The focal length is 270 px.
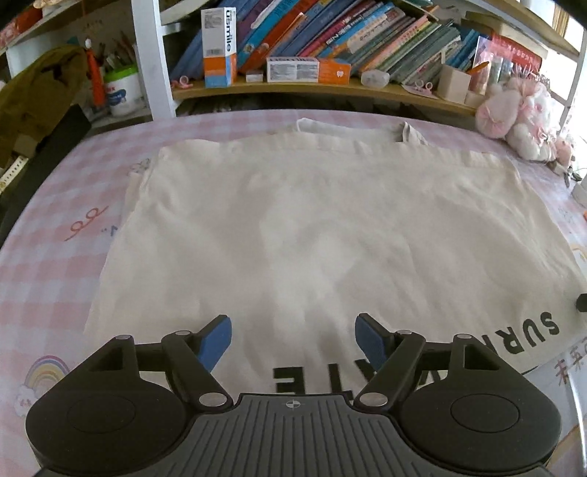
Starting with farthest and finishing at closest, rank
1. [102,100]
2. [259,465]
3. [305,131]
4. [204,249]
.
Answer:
[102,100]
[305,131]
[204,249]
[259,465]

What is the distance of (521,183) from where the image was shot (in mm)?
285

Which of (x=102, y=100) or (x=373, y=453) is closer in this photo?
(x=373, y=453)

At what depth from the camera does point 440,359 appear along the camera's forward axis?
3.32 inches

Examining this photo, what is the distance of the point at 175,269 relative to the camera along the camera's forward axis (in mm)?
202

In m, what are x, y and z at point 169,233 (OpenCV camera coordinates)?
(-0.110, -0.017, 0.222)

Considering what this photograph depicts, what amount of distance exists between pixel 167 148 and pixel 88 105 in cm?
34.8

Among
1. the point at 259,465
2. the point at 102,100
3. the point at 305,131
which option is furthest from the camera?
the point at 102,100

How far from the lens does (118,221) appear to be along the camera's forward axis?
0.24 metres

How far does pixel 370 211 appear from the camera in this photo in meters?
0.25

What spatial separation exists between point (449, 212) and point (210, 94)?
0.41 m

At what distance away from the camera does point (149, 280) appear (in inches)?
7.68

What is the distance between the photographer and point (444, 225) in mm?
242

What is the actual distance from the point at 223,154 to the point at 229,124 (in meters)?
0.12

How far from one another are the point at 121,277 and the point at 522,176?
0.59 m

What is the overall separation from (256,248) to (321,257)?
52mm

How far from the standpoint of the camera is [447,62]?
1.322 ft

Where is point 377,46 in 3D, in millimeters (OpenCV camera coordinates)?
(161, -400, 400)

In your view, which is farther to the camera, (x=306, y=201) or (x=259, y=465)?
(x=306, y=201)

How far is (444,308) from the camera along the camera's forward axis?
183 millimetres

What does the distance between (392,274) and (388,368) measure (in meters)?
0.14

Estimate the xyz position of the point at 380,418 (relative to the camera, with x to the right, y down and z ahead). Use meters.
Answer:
(0.020, 0.038, 0.052)

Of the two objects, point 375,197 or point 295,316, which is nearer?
point 295,316
